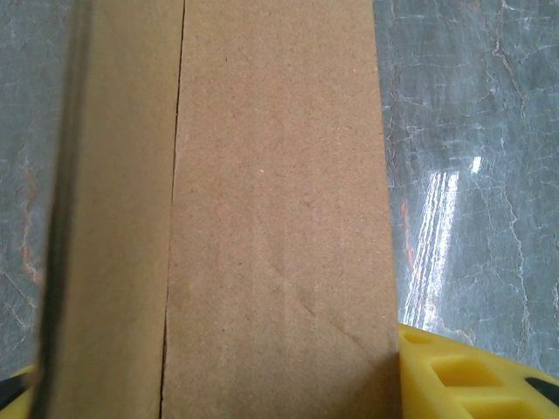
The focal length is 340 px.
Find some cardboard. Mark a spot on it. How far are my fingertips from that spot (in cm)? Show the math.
Where the fingertips would meet: pixel (279, 337), depth ≈ 9.4 cm
Cardboard: pixel (282, 301), depth ≈ 7.4 cm
Ahead = object depth - fingertip depth = 7.4 - 9.4 = -2.0 cm
Right of the fingertips ≈ 0.0 cm
Down from the fingertips ≈ -1.5 cm
Distance = √(ahead² + right² + down²) = √((-2.0)² + 0.0² + (-1.5)²) = 2.5 cm
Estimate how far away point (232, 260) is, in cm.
7.6
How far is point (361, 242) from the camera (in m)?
0.078
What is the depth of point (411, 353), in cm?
7.1
